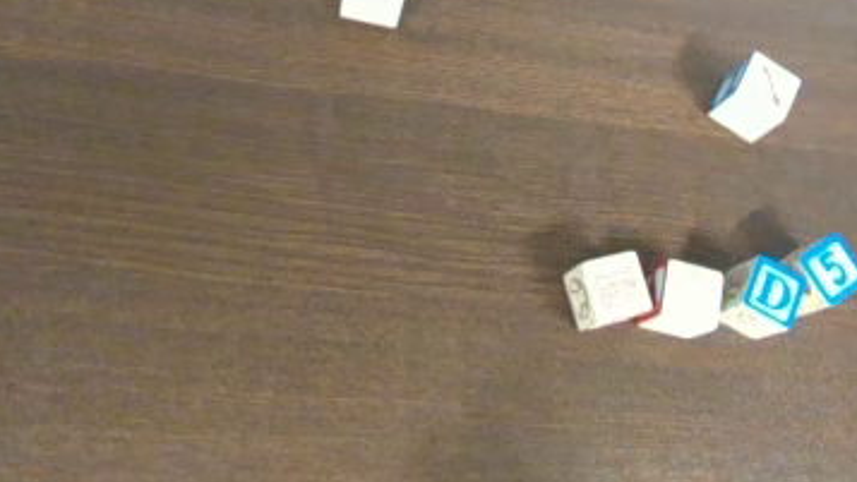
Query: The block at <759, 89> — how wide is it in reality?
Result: 3.8 centimetres.
